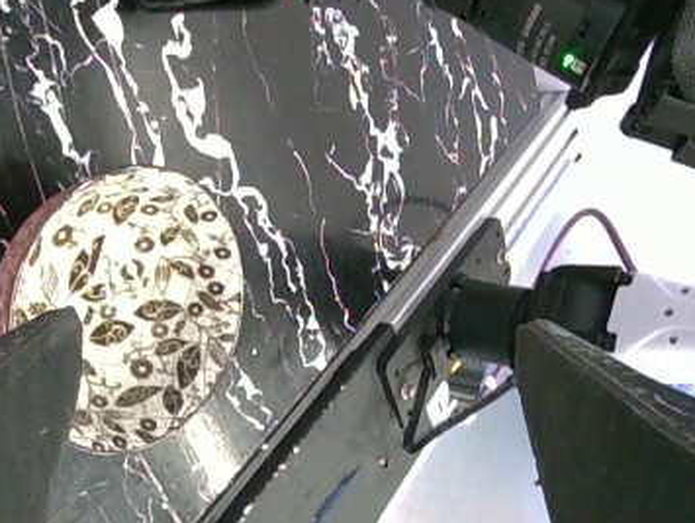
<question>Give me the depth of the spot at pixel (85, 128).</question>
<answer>0.339 metres</answer>
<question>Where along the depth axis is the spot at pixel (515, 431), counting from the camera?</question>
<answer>0.768 metres</answer>
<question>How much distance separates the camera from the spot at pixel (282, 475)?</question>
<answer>0.480 metres</answer>
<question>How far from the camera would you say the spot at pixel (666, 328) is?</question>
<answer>0.491 metres</answer>
